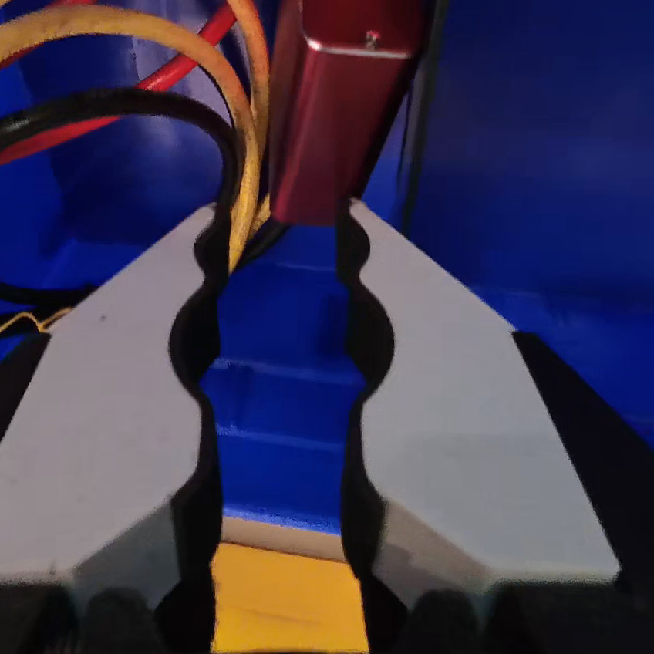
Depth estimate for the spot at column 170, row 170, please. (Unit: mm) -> It's 224 millimetres away.
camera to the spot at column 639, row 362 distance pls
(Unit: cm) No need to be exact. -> The camera is 24 centimetres from the spot at column 639, row 362.
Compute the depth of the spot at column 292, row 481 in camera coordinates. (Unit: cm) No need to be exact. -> It's about 20 centimetres away.
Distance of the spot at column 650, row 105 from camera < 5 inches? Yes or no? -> no
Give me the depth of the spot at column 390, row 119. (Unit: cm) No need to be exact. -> It's about 12 centimetres away.
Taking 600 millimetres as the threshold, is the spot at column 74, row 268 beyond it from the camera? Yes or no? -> no
